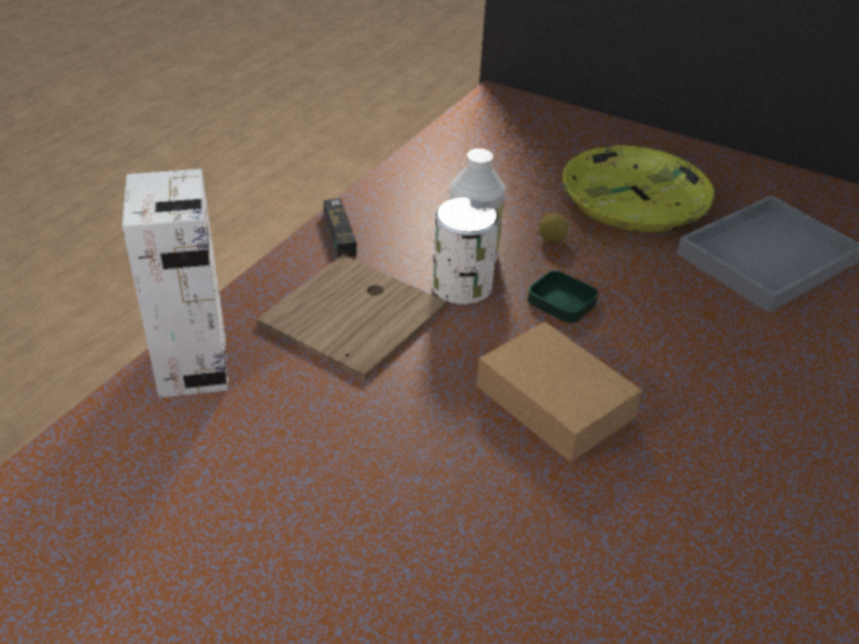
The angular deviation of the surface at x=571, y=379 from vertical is 90°.
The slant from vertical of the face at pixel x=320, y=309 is 90°.
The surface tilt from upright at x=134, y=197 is 90°.
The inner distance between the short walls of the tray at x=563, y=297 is 68 mm.
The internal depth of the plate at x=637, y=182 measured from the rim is 26 mm.
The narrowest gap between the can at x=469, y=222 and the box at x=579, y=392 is 104 mm.
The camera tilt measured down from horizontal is 40°.
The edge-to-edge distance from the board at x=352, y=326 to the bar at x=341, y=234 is 7 mm.
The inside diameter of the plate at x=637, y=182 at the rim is 206 mm.
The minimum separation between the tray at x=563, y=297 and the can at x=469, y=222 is 45 mm.
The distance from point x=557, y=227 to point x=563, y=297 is 112 mm.
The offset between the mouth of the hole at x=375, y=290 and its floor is 8 mm.
